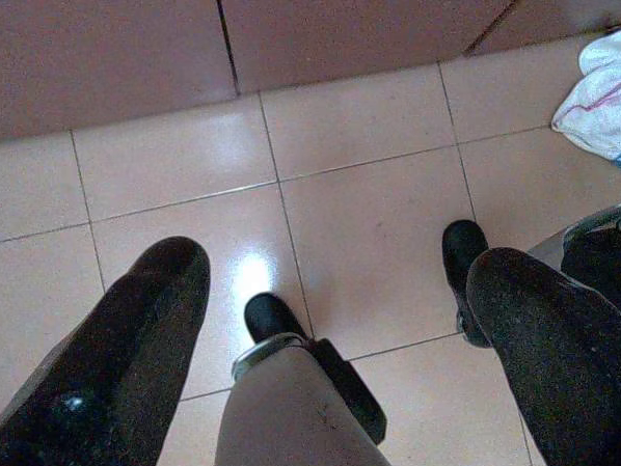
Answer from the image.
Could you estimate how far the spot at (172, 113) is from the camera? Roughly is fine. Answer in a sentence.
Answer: Seen from the camera, the spot at (172, 113) lies at a depth of 64 cm.
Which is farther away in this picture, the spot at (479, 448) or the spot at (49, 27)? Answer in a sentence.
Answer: Of the two, the spot at (479, 448) and the spot at (49, 27), the farther is the spot at (479, 448).
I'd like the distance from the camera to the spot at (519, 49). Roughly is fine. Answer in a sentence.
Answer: The range from the camera to the spot at (519, 49) is 68 cm.
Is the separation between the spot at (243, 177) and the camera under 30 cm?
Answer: No.
